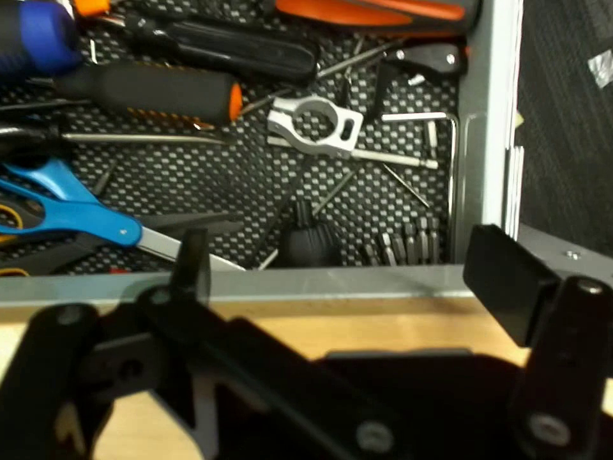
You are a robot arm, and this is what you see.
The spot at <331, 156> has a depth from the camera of 286mm.
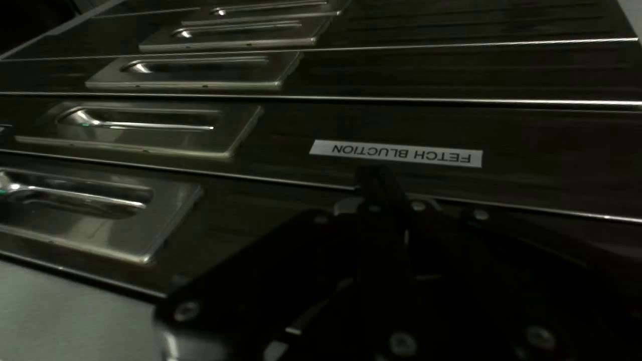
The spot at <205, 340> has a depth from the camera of 74mm.
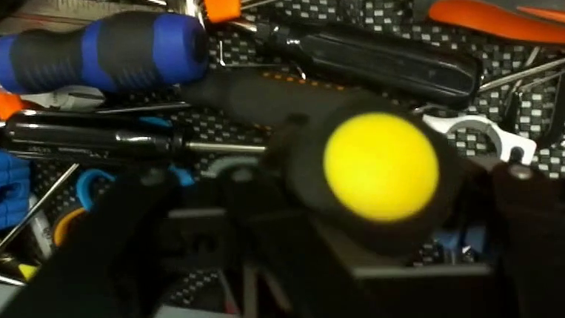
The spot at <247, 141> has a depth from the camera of 302mm.
